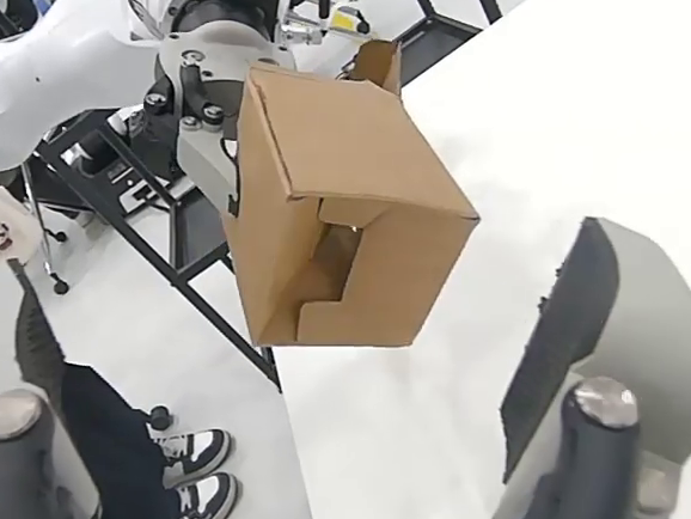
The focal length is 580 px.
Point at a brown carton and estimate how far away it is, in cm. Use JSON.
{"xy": [353, 223], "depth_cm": 19.2}
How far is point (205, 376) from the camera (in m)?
1.386
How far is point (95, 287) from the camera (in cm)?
215.3
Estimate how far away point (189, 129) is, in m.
0.268
